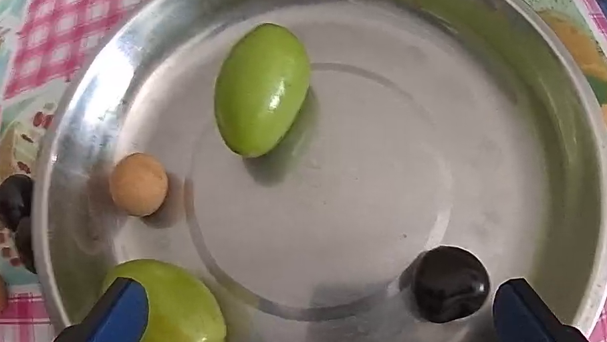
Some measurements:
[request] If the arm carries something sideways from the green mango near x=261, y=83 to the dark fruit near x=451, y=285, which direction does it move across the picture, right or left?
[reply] right
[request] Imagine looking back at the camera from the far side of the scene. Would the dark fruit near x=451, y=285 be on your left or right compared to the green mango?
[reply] left
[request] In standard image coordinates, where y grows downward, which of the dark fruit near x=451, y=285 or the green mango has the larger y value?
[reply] the dark fruit
